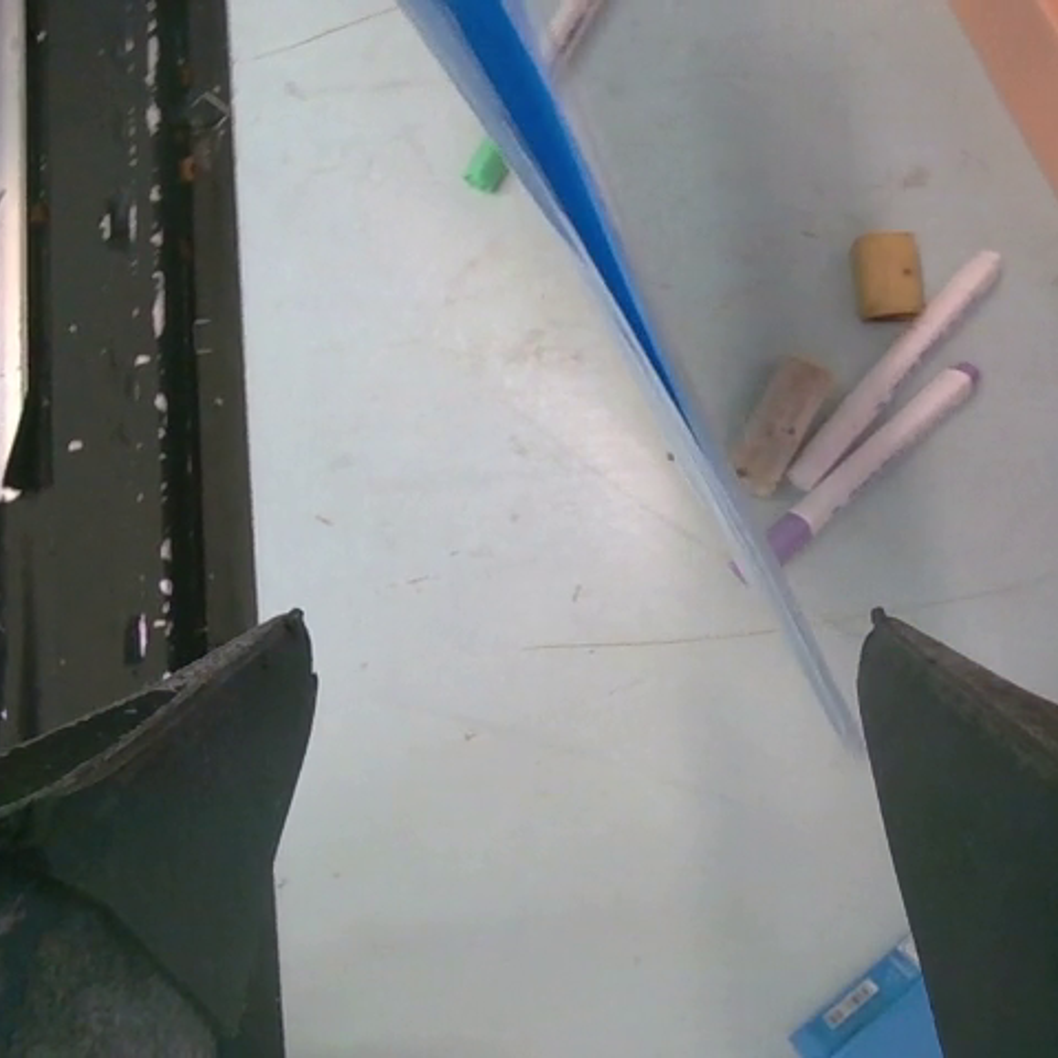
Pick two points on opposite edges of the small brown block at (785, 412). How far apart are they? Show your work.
Real span ~ 5.4 cm
Edge pixels: (745, 487), (813, 363)
Span in pixels = sqrt((813 - 745)**2 + (487 - 363)**2) = 141 px
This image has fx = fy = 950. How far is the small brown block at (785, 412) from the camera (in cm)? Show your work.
Depth = focal length * real span / span in pixels = 950 * 5.4 / 141 = 36.4 cm
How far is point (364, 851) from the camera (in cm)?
33.2
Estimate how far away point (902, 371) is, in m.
0.36
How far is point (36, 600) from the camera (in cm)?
33.1
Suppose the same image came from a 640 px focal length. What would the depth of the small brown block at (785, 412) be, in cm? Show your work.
Depth = focal length * real span / span in pixels = 640 * 5.4 / 141 = 24.5 cm
